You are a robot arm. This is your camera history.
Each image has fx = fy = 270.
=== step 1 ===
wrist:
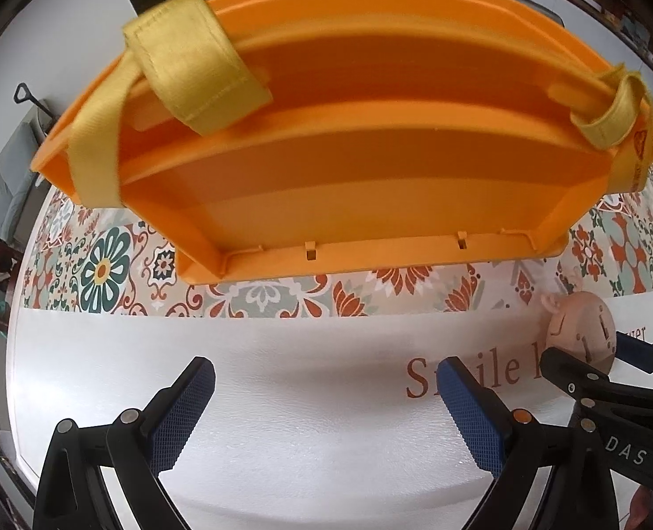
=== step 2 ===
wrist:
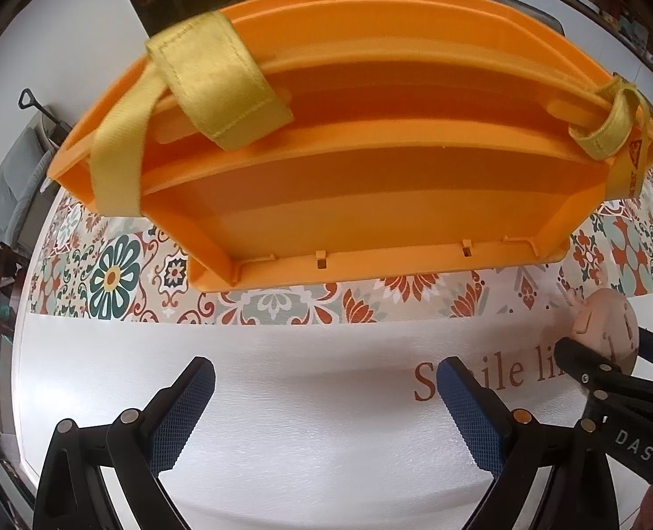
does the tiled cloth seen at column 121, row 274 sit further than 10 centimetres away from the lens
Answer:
Yes.
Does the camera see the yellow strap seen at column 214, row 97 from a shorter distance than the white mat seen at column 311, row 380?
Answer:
Yes.
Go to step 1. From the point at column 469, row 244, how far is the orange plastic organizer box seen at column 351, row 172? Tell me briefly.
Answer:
Straight line: 9.7 centimetres.
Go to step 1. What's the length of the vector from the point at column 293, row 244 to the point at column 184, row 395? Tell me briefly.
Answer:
Straight line: 10.7 centimetres.
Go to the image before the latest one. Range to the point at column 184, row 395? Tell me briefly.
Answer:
Looks like 7.7 centimetres.
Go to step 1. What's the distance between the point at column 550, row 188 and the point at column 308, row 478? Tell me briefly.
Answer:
Close to 21.6 centimetres.
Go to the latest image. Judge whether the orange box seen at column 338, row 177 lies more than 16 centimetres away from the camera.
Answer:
No.
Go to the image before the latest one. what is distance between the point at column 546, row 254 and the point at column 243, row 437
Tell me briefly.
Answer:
Approximately 23.8 centimetres.
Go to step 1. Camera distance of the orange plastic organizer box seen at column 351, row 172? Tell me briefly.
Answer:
About 10.4 centimetres from the camera.
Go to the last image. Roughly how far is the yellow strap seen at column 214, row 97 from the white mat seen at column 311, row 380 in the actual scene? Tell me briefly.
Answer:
Looks like 15.4 centimetres.
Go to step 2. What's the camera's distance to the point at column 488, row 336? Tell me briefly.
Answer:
The depth is 15.2 centimetres.
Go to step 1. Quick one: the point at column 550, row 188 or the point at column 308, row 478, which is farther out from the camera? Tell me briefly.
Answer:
The point at column 308, row 478.
